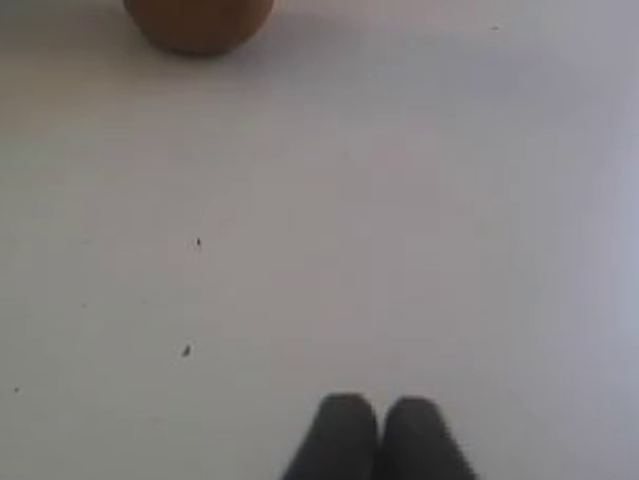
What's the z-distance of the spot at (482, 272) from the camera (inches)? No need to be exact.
16in.
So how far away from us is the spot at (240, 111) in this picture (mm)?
469mm.
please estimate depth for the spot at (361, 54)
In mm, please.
527mm.
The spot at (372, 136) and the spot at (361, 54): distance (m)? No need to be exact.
0.08m.
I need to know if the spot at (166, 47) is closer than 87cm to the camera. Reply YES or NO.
YES.
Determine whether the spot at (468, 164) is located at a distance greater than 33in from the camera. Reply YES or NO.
NO.
